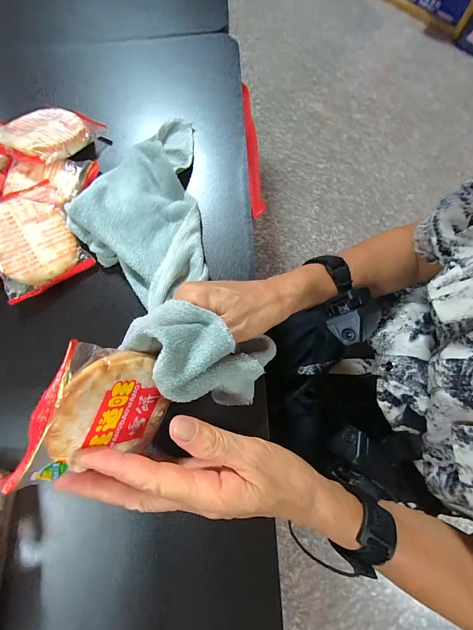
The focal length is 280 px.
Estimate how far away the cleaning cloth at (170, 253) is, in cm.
27.7
